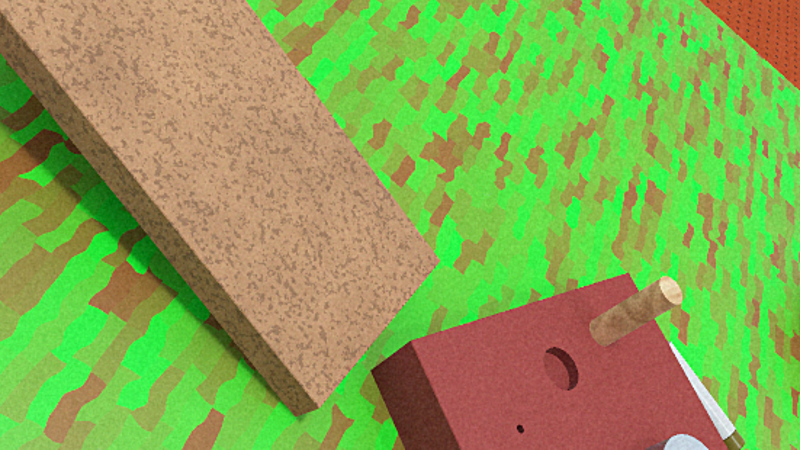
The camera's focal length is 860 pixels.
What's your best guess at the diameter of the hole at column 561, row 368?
~1.0 in.
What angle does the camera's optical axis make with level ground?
~44°.
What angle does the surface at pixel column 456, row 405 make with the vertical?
~90°.
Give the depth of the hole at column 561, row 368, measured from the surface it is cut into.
~0.3 in.
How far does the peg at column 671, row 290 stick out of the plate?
~2.2 in.
